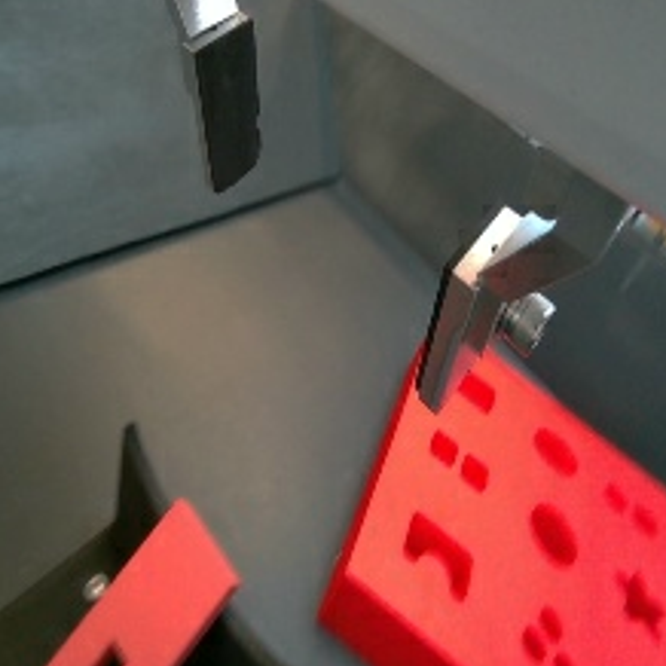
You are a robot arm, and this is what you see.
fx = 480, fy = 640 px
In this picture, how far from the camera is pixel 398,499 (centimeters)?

The distance from the camera to pixel 398,499 is 30.1 cm.

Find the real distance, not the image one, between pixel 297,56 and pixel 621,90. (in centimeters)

Pixel 297,56 and pixel 621,90 sit about 56.0 cm from each other.

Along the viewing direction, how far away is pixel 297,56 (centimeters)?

From the lens, pixel 297,56 is about 57.1 cm away.

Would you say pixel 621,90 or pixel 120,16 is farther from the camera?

Comparing how far pixel 621,90 and pixel 120,16 are from the camera, the farther is pixel 120,16.

